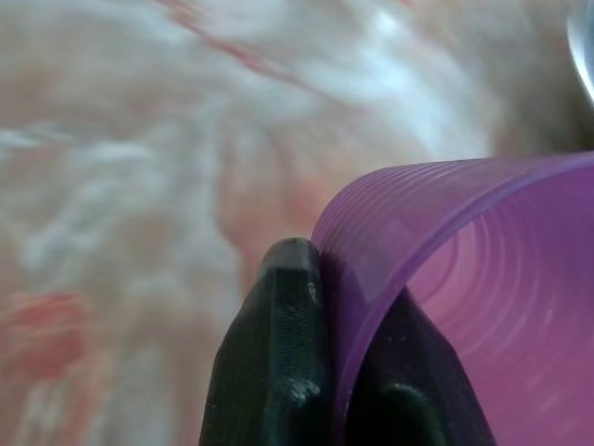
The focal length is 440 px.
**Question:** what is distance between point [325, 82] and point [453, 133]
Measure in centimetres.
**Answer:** Straight line: 7 centimetres.

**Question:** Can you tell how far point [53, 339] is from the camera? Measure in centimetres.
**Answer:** 17 centimetres.

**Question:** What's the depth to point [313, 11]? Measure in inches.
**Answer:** Approximately 10 inches.

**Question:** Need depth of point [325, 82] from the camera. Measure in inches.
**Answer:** I'd estimate 9 inches.

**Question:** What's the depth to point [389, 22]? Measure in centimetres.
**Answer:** It's 25 centimetres away.

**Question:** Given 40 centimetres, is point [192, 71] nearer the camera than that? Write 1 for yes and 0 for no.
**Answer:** 1

